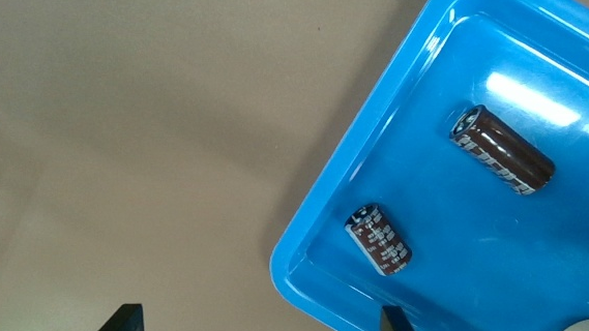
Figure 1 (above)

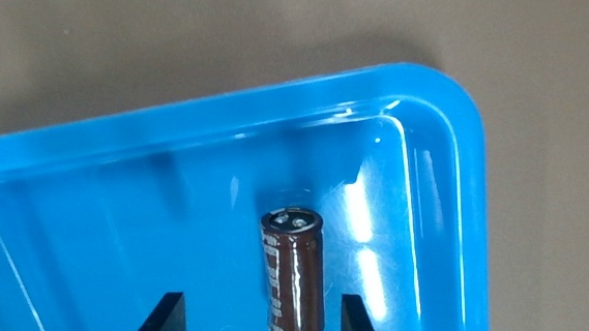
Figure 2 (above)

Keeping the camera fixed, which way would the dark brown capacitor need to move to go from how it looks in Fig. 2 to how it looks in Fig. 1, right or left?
Right
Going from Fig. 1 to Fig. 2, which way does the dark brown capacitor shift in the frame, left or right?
Left
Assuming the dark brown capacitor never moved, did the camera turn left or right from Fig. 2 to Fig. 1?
Left
